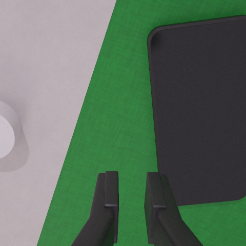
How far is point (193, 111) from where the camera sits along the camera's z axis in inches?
9.25

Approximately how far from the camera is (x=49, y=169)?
0.865 feet

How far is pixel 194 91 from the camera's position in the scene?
0.748ft

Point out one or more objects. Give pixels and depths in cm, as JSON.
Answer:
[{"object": "phone", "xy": [204, 106], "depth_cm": 23.3}]

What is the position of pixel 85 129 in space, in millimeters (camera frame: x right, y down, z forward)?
(-28, 5, 249)

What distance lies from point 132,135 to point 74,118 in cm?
4.6

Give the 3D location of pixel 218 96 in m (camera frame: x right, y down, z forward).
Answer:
(0.066, -0.019, 0.230)

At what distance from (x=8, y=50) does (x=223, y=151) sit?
0.559 feet

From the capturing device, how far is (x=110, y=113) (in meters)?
0.24

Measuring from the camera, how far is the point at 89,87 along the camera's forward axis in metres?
0.23

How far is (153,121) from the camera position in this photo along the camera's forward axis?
247 mm

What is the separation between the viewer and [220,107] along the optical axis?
23.4cm

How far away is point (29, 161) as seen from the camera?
260mm
